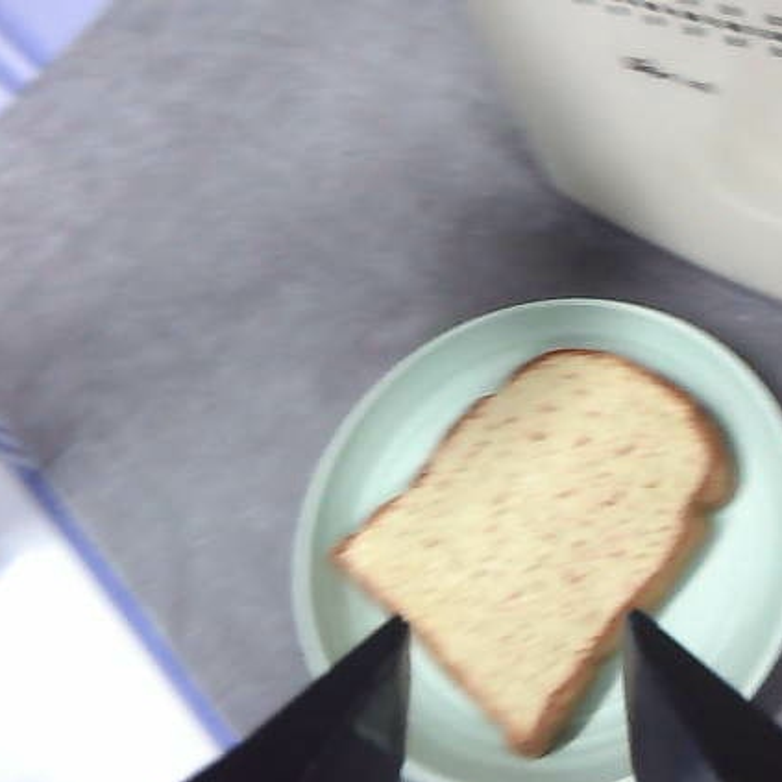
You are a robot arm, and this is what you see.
Q: How wide is the bread at (553, 518) from the gripper's point of view in cm? Just the number.
A: 13.5
Q: Estimate how far from the lens the mint-green plate at (733, 605) is. (Unit: cm) Just the number.
A: 29.8
Q: camera to the bread at (553, 518) distance pls
(Unit: cm) Just the number.
A: 31.2
